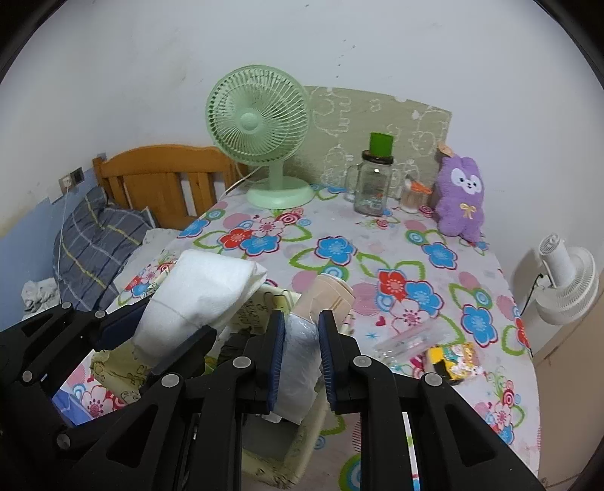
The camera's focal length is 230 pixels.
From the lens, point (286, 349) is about 4.5 in away.
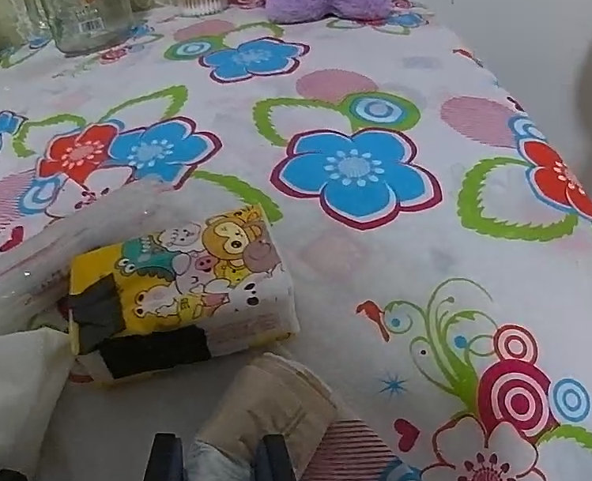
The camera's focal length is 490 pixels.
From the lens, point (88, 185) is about 9.9 in away.
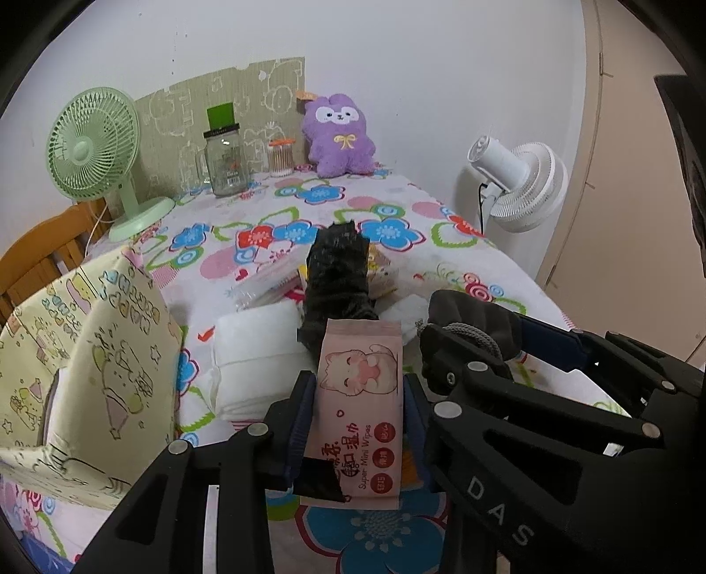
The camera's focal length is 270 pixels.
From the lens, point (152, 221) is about 16.1 in away.
